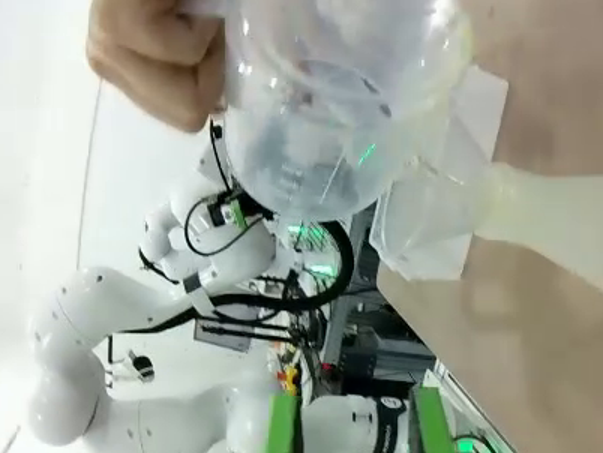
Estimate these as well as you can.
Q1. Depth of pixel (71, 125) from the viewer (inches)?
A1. It's about 159.1 in away.

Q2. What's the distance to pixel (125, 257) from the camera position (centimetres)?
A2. Roughly 439.1 cm from the viewpoint.

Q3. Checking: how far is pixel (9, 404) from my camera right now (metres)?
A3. About 3.581 m from the camera.

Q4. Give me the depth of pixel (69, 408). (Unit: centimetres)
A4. It's 73.9 cm away.

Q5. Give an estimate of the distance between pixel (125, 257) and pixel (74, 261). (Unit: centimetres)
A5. Around 44.3 cm, point to point.

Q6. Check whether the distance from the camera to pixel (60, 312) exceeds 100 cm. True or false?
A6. False.

